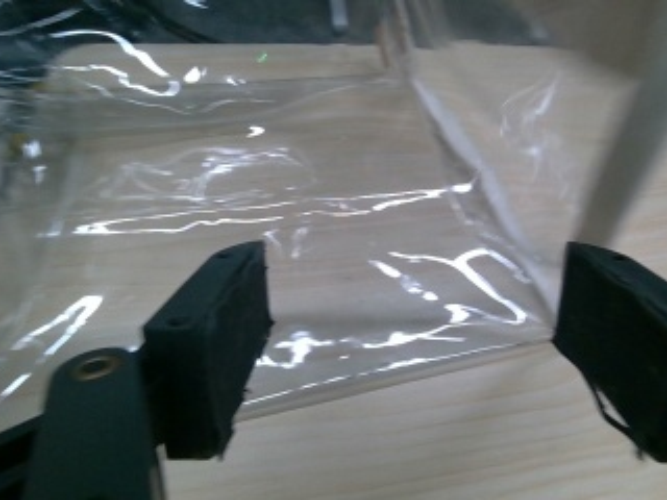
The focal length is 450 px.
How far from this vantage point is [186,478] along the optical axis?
0.157 meters

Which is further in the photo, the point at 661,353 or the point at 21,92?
the point at 21,92

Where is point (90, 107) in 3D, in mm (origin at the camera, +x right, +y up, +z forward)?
(-138, 82, 271)

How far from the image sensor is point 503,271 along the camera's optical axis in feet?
0.699

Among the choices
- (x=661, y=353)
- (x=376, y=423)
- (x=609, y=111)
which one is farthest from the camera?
(x=609, y=111)

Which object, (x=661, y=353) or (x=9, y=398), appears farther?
(x=9, y=398)

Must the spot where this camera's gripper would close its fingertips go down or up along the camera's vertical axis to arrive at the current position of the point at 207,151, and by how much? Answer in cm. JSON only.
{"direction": "up", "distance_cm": 6.1}

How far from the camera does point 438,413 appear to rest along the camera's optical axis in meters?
0.172

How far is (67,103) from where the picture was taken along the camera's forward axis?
0.892 feet

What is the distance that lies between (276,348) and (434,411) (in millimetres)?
68

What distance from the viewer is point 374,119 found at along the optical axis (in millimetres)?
278

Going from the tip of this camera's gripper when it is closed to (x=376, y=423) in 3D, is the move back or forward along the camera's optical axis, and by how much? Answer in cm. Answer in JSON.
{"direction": "forward", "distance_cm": 5.8}

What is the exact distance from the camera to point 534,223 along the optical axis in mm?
235

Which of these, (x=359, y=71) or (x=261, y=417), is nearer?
(x=261, y=417)

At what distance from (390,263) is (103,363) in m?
0.157

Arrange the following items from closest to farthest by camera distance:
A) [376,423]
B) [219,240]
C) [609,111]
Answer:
[376,423]
[219,240]
[609,111]

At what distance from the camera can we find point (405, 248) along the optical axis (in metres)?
0.219

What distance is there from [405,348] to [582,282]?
10.8 centimetres

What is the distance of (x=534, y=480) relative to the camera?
0.158m

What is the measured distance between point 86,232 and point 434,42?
0.276 m

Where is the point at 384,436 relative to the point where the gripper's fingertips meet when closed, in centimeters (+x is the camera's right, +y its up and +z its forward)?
(-0.1, -6.2, 5.5)

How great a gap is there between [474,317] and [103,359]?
162 millimetres

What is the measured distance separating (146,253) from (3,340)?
6.1cm

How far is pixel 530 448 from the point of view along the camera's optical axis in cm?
16.5

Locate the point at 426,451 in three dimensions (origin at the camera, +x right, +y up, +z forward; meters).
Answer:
(0.034, -0.074, 0.164)

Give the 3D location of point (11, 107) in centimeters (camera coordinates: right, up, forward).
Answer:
(-17.6, 7.9, 26.5)

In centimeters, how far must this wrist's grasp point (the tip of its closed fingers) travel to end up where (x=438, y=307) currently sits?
9.4
